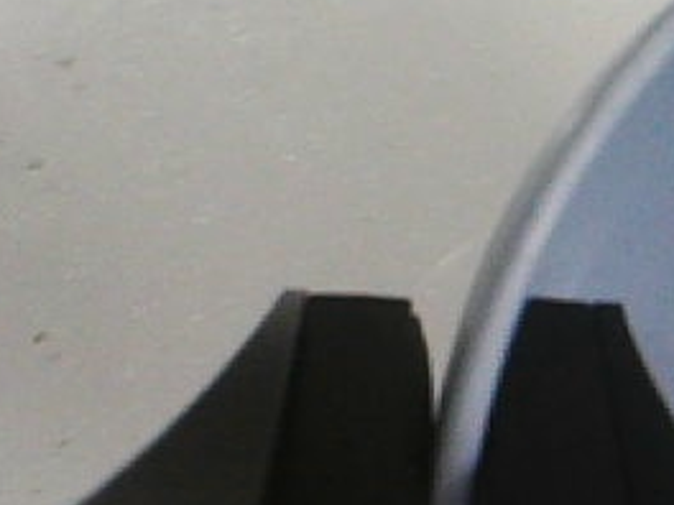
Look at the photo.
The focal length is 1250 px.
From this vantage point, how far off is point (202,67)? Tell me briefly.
I'd say 11.1 in.
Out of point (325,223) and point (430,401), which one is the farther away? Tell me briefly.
Point (325,223) sits farther back.
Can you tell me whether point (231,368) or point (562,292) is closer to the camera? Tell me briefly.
Point (231,368) sits closer.
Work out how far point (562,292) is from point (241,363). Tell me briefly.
About 1.9 in apart.
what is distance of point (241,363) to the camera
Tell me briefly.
It's about 4.1 in away.
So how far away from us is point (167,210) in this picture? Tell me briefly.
Somewhere near 11.0 in.
